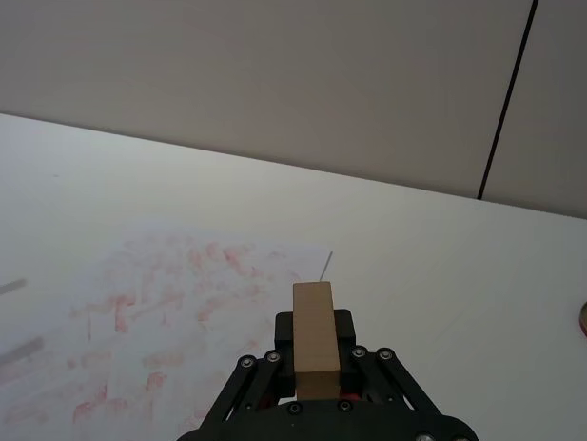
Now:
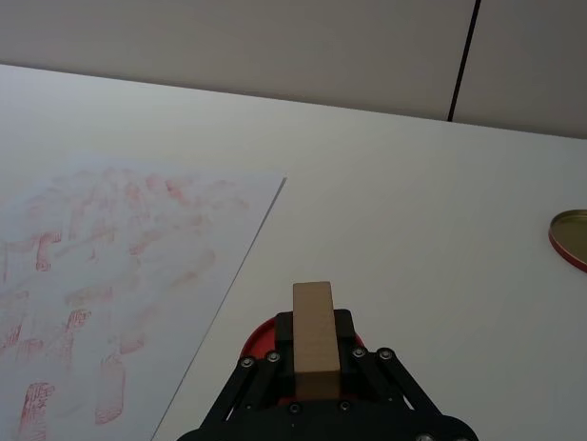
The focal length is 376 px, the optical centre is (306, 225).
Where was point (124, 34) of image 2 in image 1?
[185, 108]
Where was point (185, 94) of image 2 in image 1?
[235, 163]
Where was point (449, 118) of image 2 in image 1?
[479, 196]
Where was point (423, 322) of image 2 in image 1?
[466, 402]
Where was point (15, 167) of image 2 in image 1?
[91, 229]
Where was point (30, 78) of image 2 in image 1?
[99, 142]
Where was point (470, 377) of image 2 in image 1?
out of view
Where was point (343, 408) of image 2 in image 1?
on the gripper
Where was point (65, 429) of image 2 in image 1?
out of view
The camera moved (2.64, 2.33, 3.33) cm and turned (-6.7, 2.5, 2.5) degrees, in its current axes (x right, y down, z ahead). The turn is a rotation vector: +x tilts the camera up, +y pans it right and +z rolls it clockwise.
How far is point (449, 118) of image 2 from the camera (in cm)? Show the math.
Match in image 1: (479, 196)
Lens distortion: small
With the camera's turn undone = (479, 196) rotated by (6.7, -2.5, -2.5) degrees = (460, 145)
Disparity in y = 145 − 118 = 27 px
Pixels from centre = 145 − 225 = -80 px
Depth = (focal length × move down − pixels from centre × move ahead) ÷ disparity = (376 × 2.33 − (-80) × 3.33) ÷ 27 = (876.08 − (-266.4)) ÷ 27 = 1142.48 ÷ 27 = 42.3 cm
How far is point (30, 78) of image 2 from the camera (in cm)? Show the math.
Match in image 1: (99, 142)
Lens distortion: small
With the camera's turn undone = (99, 142) rotated by (6.7, -2.5, -2.5) degrees = (65, 102)
Disparity in x = 65 − 30 = 35 px
Pixels from centre = 65 − 306 = -241 px
Depth = (focal length × move right − pixels from centre × move ahead) ÷ disparity = (376 × 2.64 − (-241) × 3.33) ÷ 35 = (992.64 − (-802.53)) ÷ 35 = 1795.17 ÷ 35 = 51.3 cm
